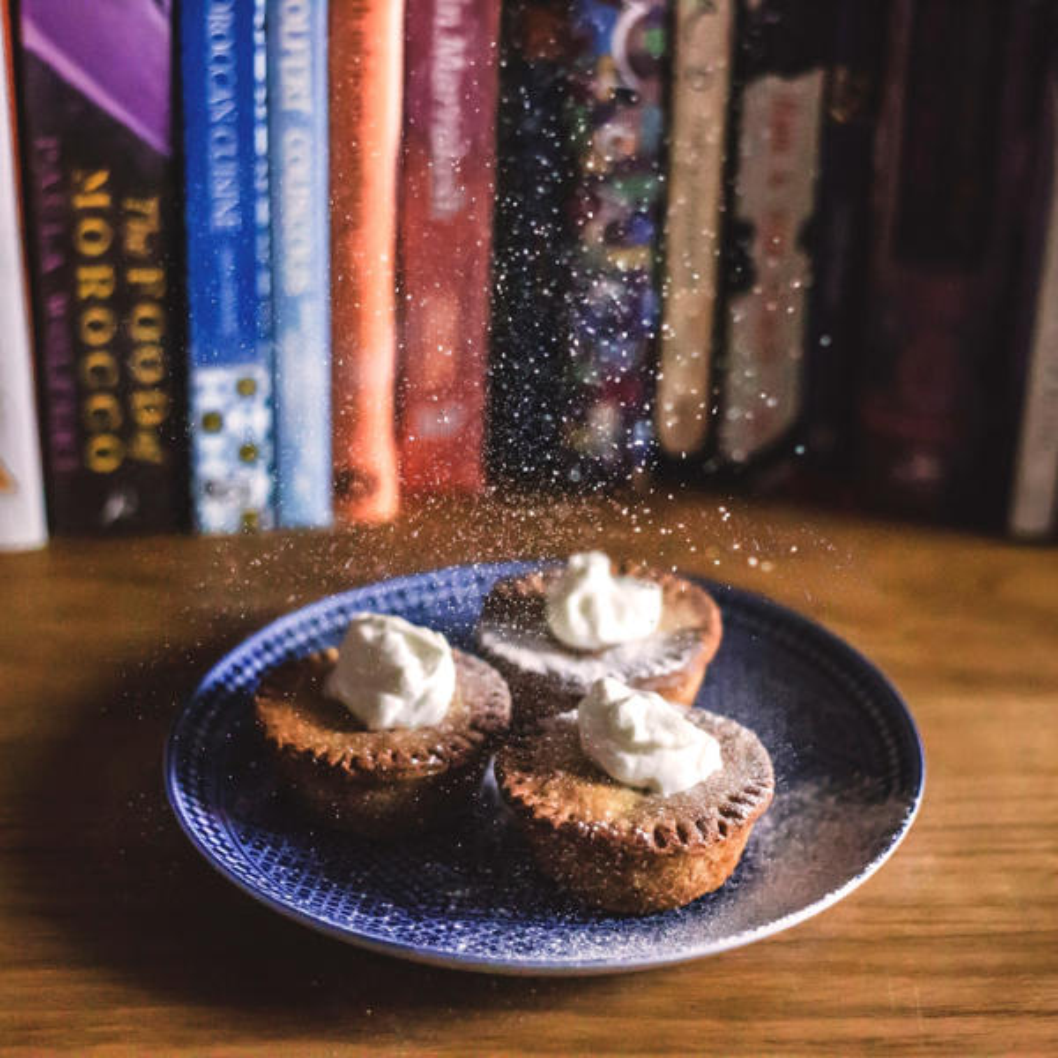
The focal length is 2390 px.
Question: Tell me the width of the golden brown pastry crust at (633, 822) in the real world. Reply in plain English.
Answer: In reality, the golden brown pastry crust at (633, 822) is 6.8 centimeters wide.

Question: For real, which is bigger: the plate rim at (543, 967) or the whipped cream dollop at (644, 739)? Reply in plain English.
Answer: Of the two objects, the plate rim at (543, 967) and the whipped cream dollop at (644, 739), the larger is the plate rim.

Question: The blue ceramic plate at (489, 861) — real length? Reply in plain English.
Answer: The estimated length of the blue ceramic plate at (489, 861) is 21.1 centimeters.

